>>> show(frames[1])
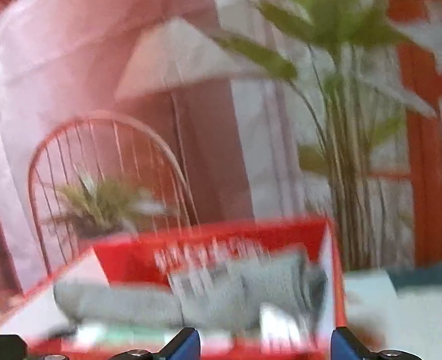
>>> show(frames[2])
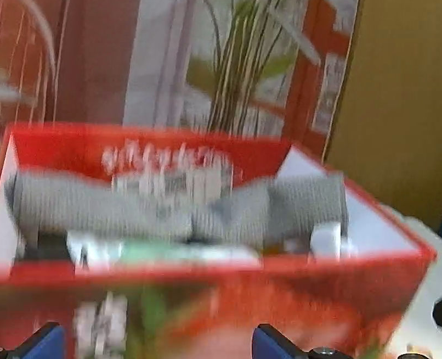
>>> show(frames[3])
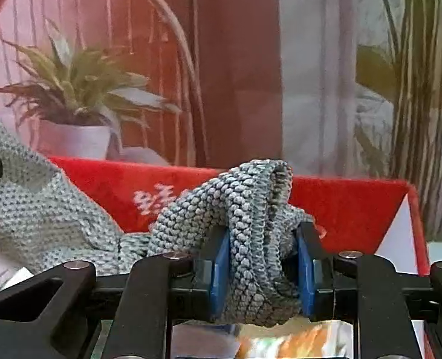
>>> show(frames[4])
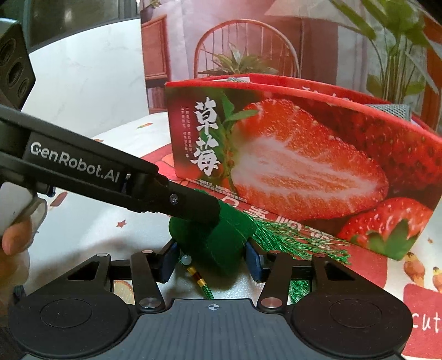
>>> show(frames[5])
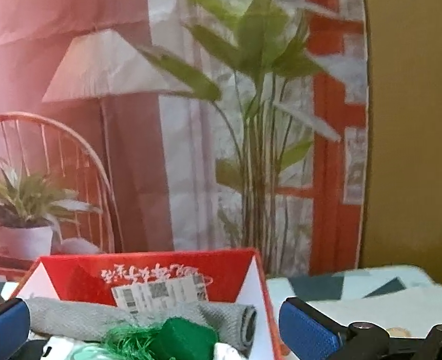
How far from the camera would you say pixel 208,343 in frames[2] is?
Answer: approx. 21.7 cm
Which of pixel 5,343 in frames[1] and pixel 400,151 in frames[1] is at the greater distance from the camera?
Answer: pixel 400,151 in frames[1]
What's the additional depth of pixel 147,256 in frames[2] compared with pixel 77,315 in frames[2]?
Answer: approx. 10.1 cm
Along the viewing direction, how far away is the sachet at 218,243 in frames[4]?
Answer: approx. 12.3 cm
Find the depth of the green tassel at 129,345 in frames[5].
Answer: approx. 37.6 cm
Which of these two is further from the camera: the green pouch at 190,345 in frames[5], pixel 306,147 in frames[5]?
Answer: pixel 306,147 in frames[5]
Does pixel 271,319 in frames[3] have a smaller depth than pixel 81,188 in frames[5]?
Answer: yep
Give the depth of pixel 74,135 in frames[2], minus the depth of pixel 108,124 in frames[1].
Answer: -34.5 cm
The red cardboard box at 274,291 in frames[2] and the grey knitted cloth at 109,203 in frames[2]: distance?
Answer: approx. 14.0 cm
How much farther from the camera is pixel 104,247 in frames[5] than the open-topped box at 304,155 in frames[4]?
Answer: 60.7 cm
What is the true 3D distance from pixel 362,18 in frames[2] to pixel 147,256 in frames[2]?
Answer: approx. 62.8 cm
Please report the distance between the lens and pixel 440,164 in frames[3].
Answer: approx. 50.9 cm
